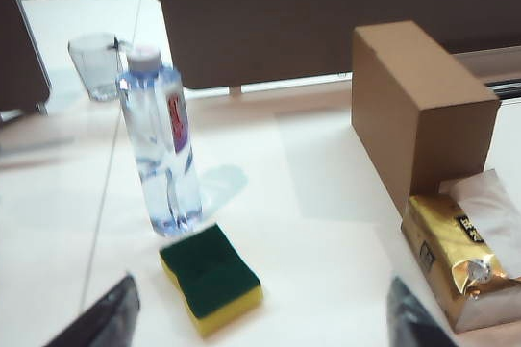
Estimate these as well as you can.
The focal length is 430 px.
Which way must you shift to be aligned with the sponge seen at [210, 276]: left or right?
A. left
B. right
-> A. left
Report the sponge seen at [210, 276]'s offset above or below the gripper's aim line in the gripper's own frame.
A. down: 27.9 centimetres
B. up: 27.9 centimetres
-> A. down: 27.9 centimetres
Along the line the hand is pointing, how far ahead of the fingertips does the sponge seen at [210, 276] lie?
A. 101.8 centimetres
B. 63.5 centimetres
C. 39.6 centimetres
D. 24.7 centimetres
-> D. 24.7 centimetres
